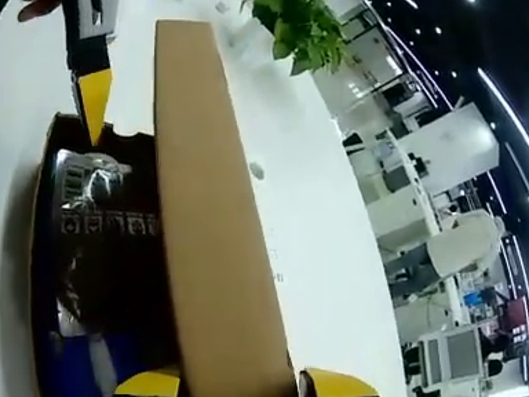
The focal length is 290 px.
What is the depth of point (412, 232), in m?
2.788
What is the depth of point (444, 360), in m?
1.790
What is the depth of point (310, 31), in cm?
57.1
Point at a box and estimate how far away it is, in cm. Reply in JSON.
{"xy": [237, 375], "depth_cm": 9.4}
